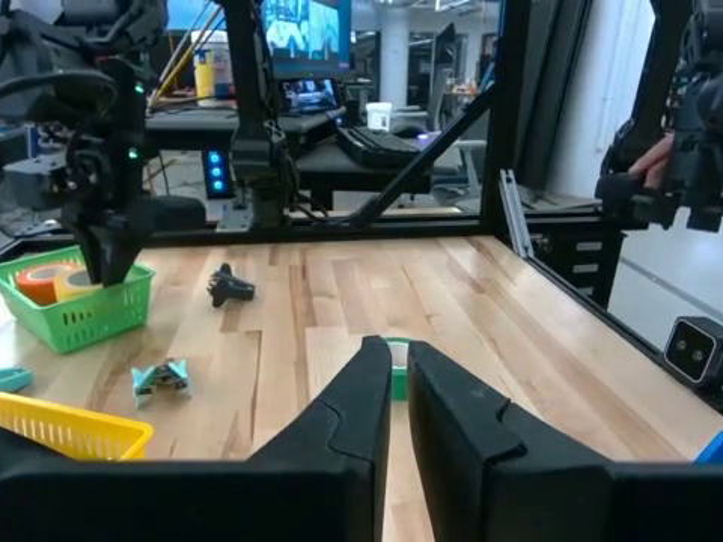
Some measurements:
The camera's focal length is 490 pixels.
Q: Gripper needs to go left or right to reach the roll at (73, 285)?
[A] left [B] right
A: A
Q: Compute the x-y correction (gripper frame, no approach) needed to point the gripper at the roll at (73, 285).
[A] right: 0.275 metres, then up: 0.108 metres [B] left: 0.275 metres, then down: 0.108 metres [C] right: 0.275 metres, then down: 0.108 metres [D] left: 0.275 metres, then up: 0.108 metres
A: B
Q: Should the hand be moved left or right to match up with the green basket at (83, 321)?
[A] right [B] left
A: B
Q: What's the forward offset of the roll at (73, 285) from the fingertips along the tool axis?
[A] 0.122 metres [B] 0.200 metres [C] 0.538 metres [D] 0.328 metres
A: D
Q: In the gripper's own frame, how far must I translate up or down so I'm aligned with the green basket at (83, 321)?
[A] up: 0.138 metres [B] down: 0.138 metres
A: B
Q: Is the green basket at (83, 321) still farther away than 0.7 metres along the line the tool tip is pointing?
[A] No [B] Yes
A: A
